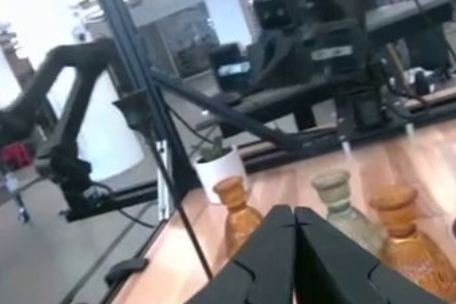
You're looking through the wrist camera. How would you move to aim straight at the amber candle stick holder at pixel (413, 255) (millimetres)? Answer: right: 117 millimeters; down: 143 millimeters
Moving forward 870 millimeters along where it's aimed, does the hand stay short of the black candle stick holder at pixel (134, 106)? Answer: no
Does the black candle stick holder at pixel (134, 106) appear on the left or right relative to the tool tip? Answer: left
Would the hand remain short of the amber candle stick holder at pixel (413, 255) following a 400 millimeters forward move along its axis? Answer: no
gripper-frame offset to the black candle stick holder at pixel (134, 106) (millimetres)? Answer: left: 138 millimeters; down: 66 millimeters; forward: 363 millimeters
